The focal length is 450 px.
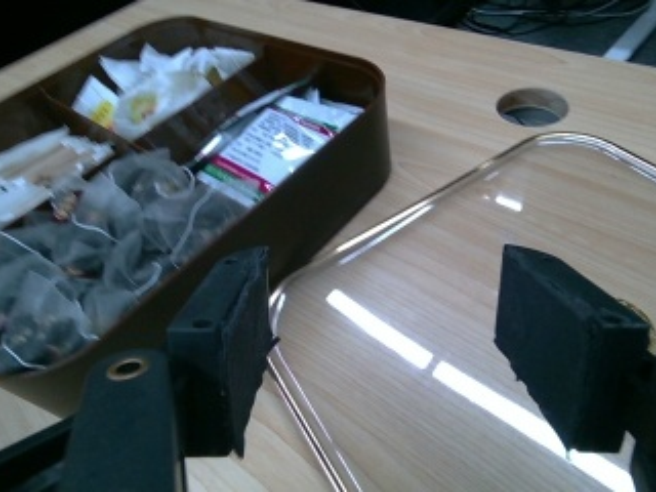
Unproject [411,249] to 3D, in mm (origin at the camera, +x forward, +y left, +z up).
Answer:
(256, -48, -2)

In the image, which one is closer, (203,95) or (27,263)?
(27,263)

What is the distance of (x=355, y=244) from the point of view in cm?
26.5

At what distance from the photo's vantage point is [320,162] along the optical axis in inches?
9.10

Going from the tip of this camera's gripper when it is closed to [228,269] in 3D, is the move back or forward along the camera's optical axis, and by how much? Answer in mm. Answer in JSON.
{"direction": "back", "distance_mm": 21}

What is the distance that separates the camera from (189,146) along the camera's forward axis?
31.3 cm

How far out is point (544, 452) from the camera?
0.18 m

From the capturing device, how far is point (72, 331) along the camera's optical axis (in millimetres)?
189

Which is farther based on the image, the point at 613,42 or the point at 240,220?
the point at 613,42

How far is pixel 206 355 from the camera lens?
69mm

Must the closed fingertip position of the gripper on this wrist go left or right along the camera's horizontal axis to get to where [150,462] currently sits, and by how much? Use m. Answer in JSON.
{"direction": "left", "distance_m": 0.033}

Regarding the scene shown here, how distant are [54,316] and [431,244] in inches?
7.47

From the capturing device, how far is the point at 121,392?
0.203 feet

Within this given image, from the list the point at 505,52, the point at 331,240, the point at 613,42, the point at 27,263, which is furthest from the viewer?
the point at 613,42

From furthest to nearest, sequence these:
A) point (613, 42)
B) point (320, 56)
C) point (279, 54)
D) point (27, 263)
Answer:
point (613, 42), point (279, 54), point (320, 56), point (27, 263)

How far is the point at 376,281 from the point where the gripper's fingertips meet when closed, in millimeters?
135

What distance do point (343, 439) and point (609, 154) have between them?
23.8 cm

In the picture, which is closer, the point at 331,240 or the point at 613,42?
the point at 331,240

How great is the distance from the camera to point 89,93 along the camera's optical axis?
0.35m

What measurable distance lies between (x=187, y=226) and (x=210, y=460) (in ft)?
0.36

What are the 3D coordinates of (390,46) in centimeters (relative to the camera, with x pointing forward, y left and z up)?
(41.5, -5.9, 18.8)

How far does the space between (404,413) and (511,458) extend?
1.83 inches

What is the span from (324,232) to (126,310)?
113mm

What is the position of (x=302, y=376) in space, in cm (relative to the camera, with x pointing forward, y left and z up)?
(21.8, 1.2, -6.3)

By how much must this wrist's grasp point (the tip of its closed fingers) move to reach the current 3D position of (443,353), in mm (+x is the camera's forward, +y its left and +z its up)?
(100, -42, -45)

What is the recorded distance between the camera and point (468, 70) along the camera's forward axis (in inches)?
14.40

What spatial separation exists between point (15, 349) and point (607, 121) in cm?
36.2
